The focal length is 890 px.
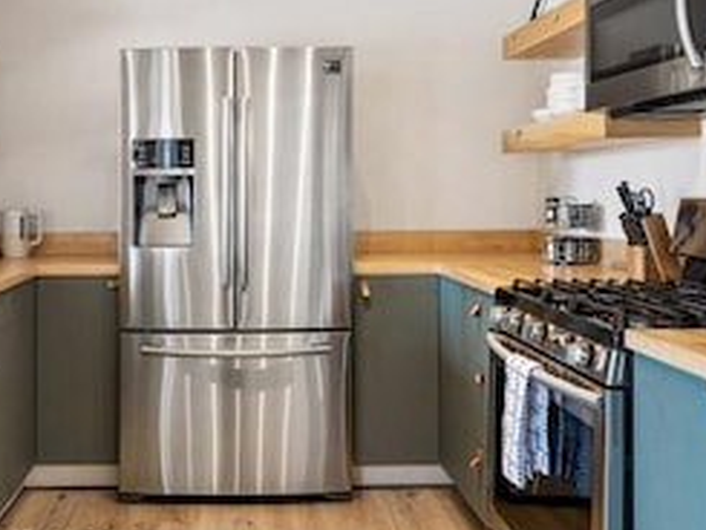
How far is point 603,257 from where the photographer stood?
142 inches

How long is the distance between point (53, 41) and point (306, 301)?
5.79 ft

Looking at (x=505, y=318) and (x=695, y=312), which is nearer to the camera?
(x=695, y=312)

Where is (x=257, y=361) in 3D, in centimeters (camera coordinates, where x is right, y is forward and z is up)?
(-38, 351, -37)

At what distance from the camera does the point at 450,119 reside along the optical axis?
13.8 feet

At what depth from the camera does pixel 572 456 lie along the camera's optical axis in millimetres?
2222

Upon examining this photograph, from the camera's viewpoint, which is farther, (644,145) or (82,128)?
(82,128)

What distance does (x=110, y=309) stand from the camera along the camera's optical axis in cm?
352

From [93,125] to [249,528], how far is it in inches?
76.6

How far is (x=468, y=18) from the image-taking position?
13.8ft

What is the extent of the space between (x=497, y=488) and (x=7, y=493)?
1722mm

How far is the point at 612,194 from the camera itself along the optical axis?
11.7 feet

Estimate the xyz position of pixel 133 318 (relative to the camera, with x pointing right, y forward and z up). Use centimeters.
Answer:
(-86, 344, -21)

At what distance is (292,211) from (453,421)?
39.5 inches

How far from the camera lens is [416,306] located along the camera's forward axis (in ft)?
12.2

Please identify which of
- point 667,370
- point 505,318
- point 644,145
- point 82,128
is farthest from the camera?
point 82,128

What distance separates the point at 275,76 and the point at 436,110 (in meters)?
1.04

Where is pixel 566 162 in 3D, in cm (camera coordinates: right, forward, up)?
(90, 400, 45)

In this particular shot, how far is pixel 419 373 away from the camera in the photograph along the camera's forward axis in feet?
12.3

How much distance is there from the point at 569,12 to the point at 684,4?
0.90 m

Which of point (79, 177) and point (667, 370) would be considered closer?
point (667, 370)

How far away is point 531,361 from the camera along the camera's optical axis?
2385 mm

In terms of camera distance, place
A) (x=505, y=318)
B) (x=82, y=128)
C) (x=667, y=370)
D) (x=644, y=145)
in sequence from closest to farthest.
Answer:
(x=667, y=370), (x=505, y=318), (x=644, y=145), (x=82, y=128)
